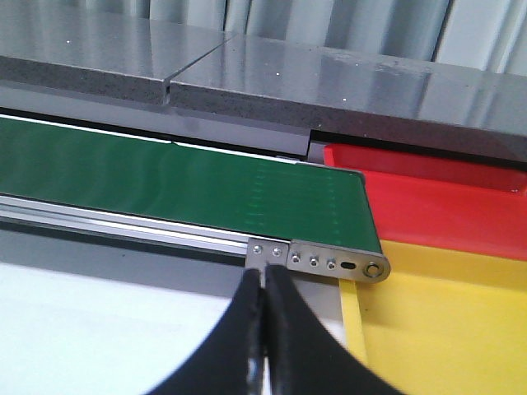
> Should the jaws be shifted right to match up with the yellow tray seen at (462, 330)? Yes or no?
yes
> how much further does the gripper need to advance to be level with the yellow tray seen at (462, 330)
Approx. 0.189 meters.
